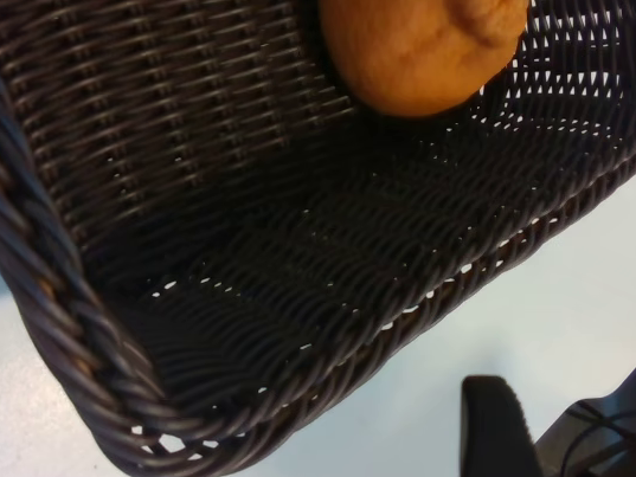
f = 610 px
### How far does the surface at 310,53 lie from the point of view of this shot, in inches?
~8.7 inches

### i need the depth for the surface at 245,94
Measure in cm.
~20.8 centimetres

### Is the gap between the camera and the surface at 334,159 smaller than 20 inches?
yep

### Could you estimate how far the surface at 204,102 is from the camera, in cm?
~19.9 centimetres

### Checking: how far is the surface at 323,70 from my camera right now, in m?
~0.226 metres

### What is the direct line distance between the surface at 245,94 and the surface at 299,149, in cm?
~2.9 centimetres

